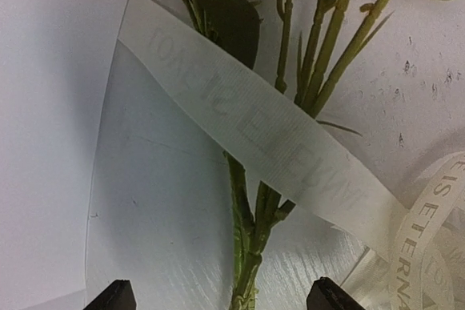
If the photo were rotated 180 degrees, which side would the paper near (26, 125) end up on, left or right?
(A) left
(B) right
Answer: (B) right
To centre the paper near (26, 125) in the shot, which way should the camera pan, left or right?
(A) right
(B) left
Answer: (B) left
